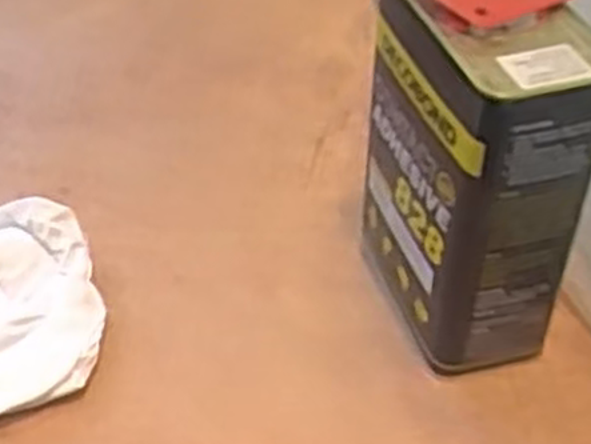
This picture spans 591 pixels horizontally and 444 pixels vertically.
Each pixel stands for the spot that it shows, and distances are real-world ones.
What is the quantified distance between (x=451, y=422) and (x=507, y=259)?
125mm

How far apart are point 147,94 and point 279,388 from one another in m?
0.346

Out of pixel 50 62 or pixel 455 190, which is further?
pixel 50 62

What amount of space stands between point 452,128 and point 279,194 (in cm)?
28.4

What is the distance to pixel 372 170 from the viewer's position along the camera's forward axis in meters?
0.740

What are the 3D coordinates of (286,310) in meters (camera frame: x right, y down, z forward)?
(-0.007, 0.066, 0.749)

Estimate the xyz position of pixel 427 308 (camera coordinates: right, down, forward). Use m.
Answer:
(0.087, 0.057, 0.663)

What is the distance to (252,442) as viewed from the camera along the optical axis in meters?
0.653

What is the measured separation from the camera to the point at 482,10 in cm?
57.4

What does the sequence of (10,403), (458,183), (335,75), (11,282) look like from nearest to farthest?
(458,183)
(10,403)
(11,282)
(335,75)

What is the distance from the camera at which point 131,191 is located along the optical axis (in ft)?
2.699

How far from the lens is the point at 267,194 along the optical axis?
838 millimetres

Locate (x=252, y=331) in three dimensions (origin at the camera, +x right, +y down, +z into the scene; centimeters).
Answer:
(-3.2, 8.1, 73.3)

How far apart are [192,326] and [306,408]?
0.112 meters

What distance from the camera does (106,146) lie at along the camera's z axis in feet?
2.828

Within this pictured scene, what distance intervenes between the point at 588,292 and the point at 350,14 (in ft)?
1.325

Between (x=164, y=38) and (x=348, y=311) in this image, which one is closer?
(x=348, y=311)

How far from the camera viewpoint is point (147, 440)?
653 millimetres

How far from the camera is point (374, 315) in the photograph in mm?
742

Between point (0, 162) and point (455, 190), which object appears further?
point (0, 162)

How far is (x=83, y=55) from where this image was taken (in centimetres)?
92.9

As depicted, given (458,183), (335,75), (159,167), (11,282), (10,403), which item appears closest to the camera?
(458,183)

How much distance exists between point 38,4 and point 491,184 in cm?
60.6
